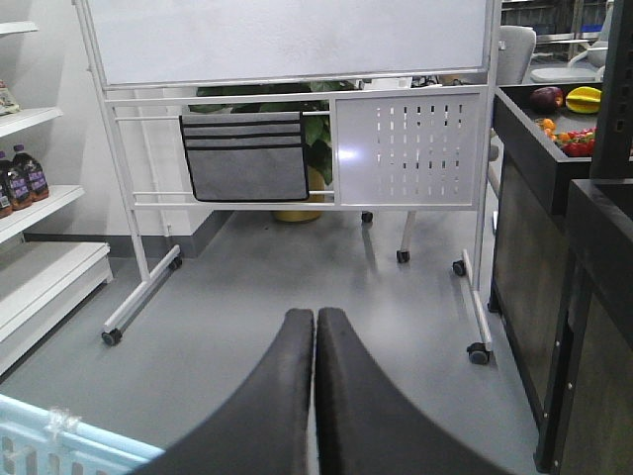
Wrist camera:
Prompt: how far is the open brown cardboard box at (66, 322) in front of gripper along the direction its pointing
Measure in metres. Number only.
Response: not in frame

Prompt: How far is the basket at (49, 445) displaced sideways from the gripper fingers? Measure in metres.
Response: 0.179 to the left

